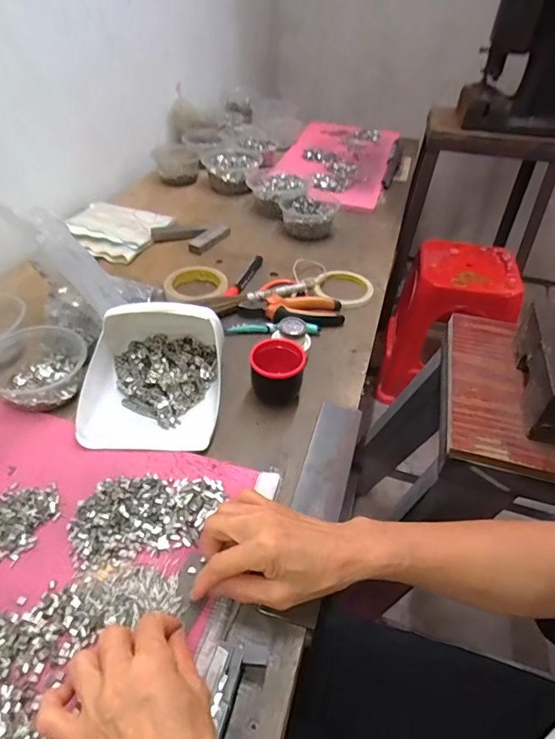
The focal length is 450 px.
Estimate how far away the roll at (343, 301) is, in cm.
73.6
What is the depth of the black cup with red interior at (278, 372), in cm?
54.7
